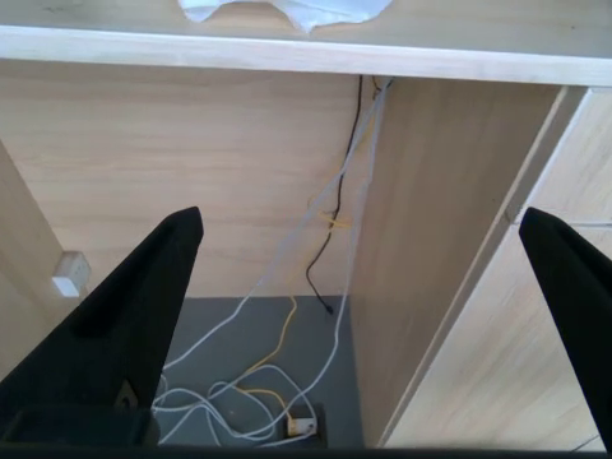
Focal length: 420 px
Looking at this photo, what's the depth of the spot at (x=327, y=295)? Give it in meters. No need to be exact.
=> Roughly 1.25 meters.
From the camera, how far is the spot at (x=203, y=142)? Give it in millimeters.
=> Roughly 883 millimeters from the viewpoint.
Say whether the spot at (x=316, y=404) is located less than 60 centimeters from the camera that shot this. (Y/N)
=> N
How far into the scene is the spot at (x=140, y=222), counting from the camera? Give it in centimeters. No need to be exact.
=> Its depth is about 104 centimeters.
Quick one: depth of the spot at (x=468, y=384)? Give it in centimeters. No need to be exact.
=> Roughly 60 centimeters from the viewpoint.
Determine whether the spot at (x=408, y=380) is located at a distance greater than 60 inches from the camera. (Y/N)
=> N
